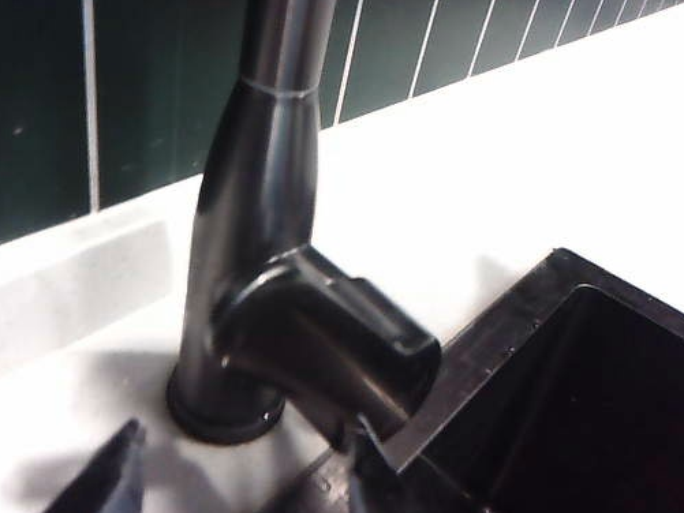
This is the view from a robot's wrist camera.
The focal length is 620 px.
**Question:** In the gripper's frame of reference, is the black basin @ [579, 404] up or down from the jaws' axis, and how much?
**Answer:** 22.0 cm down

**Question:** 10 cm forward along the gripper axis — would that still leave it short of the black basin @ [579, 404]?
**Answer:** yep

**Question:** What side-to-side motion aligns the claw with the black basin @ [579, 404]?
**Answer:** 17.5 cm to the right

